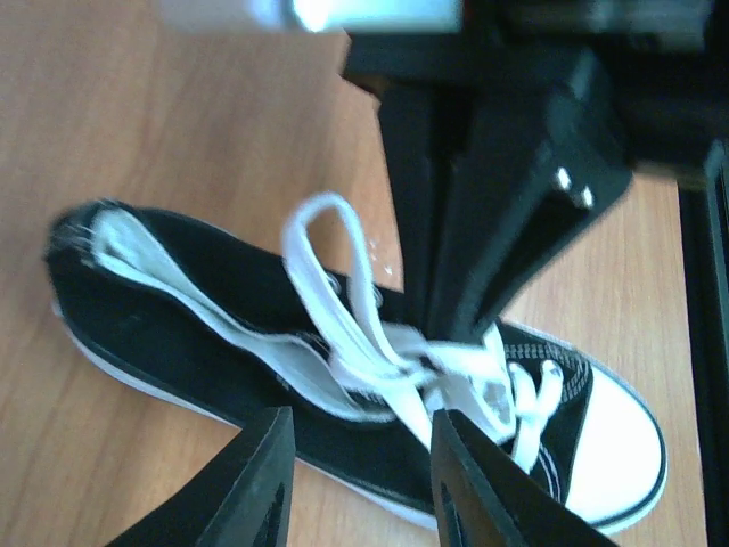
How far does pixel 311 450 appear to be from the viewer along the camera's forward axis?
5.77 inches

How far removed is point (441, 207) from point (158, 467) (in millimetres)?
139

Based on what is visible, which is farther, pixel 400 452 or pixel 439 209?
pixel 400 452

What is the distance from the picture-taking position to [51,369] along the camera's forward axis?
0.16 meters

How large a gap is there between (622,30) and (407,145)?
0.164 ft

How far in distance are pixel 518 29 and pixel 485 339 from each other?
8.0 centimetres

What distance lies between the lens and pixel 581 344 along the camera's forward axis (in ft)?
0.79

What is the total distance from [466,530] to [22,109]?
0.724ft

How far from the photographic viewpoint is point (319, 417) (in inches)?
5.75

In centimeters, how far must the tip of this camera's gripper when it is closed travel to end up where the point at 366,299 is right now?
3.8

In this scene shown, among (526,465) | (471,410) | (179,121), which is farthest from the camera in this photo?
(179,121)

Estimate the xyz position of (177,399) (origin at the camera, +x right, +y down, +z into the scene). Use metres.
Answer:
(-0.060, 0.041, 0.146)

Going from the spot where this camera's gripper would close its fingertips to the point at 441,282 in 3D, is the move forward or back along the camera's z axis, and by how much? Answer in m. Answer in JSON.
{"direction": "forward", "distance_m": 0.022}

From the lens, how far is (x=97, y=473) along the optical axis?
15.8cm

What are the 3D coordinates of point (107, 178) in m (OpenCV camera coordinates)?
(-0.106, -0.041, 0.185)

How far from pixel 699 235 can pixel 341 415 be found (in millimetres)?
291

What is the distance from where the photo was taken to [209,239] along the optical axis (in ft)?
0.51

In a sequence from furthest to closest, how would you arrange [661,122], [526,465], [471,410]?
[526,465]
[471,410]
[661,122]

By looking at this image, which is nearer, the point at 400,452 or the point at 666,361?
the point at 400,452

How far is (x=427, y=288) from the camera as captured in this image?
12.4 cm

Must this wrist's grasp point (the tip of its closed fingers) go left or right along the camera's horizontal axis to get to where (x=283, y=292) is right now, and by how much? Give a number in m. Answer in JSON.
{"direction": "left", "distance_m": 0.028}

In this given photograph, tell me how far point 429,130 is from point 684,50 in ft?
0.17

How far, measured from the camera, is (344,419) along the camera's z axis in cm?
14.6

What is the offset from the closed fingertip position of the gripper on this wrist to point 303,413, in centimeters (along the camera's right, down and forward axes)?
(-1.9, 1.1, 5.1)

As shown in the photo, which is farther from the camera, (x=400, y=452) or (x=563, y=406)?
(x=563, y=406)

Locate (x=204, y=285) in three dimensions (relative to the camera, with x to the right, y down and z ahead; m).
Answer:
(-0.050, 0.003, 0.143)

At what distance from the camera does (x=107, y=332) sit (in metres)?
0.14
